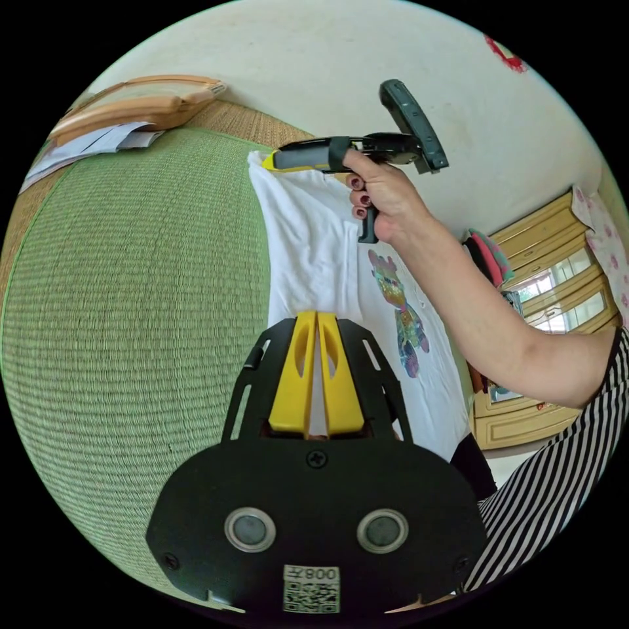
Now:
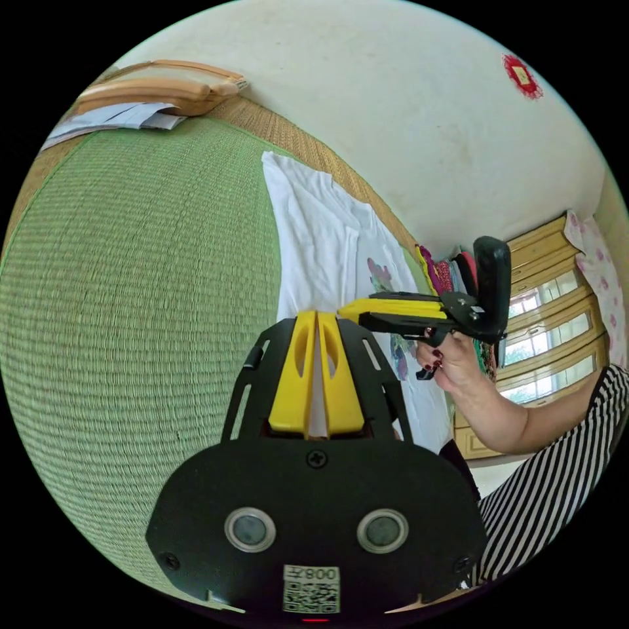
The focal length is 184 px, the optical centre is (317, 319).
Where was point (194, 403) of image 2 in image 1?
[183, 418]
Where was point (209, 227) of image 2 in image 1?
[188, 240]
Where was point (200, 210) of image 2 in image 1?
[180, 224]
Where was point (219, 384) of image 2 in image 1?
[206, 398]
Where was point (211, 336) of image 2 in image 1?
[195, 352]
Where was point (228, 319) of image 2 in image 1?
[211, 333]
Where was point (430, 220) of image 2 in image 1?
[435, 205]
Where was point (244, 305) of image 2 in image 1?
[227, 317]
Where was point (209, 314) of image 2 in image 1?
[192, 330]
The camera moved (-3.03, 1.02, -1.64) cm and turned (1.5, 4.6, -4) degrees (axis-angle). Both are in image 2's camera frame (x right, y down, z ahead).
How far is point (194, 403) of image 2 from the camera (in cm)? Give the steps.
Same point in image 1: (183, 418)
Lens distortion: too large to triangulate
Depth by eye ≈ 13.0 cm
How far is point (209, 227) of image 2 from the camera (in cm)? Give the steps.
Same point in image 1: (188, 240)
Lens distortion: too large to triangulate
Depth by eye ≈ 18.3 cm
